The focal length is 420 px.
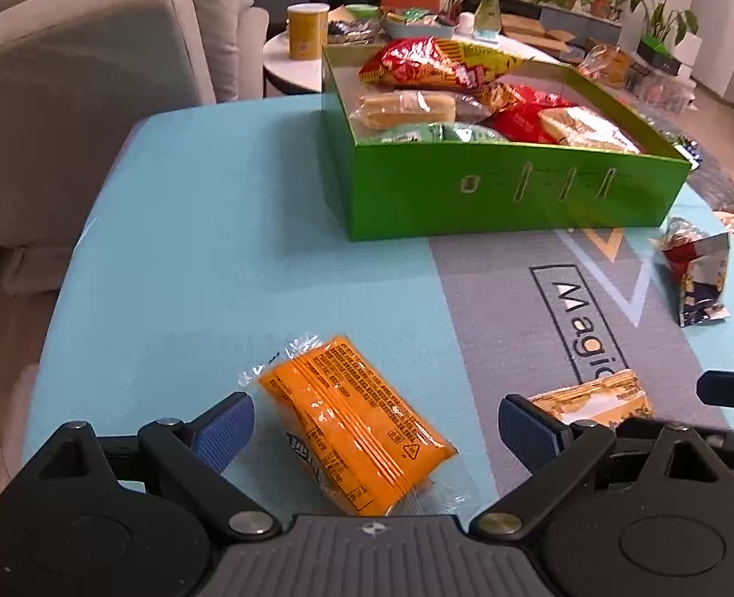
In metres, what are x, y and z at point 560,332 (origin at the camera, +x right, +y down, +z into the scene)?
(0.110, 0.019, 0.226)

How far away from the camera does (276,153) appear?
0.33 meters

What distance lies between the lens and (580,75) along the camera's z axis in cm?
36.6

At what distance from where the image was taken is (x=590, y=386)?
0.614 feet

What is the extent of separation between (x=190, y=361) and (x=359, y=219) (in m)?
0.13

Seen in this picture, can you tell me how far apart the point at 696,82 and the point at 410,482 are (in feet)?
15.70

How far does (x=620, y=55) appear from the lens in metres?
1.96

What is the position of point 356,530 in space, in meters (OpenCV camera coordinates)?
(-0.002, 0.036, 0.059)

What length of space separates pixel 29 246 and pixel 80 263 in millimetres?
630

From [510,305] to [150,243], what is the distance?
0.764 feet

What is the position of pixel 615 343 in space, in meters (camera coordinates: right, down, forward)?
(0.148, 0.027, 0.222)

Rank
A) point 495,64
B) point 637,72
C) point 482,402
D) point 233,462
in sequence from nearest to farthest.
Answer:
point 233,462
point 482,402
point 495,64
point 637,72

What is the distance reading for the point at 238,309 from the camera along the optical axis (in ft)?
0.75

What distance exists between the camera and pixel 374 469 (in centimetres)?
13.4

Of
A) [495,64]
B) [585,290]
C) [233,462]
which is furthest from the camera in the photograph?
[495,64]

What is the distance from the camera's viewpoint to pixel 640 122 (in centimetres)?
30.1

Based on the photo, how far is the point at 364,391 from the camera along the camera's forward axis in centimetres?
15.5

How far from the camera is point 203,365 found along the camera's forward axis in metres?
0.20

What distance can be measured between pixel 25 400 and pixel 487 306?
92.2cm

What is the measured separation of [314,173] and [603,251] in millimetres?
224

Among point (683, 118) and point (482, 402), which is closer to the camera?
point (482, 402)

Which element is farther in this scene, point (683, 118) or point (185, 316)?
point (683, 118)
